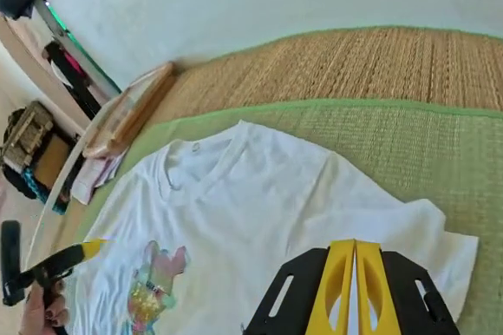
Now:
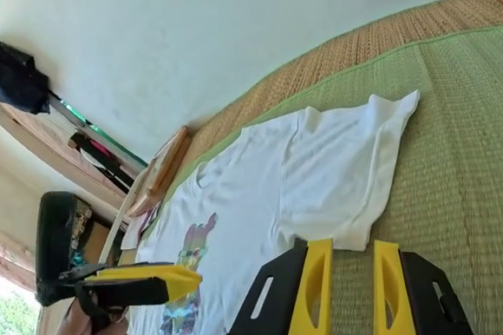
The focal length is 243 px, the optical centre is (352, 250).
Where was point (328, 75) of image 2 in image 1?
[384, 92]
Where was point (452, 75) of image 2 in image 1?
out of view
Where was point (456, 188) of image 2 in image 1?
out of view
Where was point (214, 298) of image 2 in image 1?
out of view
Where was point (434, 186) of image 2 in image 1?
out of view
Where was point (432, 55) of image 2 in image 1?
out of view
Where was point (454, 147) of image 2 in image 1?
out of view
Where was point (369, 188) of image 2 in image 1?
out of view
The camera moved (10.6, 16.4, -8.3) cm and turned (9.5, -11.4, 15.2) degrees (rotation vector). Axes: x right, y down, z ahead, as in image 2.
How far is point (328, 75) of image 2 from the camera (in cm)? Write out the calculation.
Match in image 1: (384, 92)
Lens distortion: too large to triangulate
Estimated depth ~ 42.1 cm
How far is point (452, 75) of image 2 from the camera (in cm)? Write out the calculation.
Match in image 1: out of view, so can't triangulate
Estimated depth ~ 25.0 cm
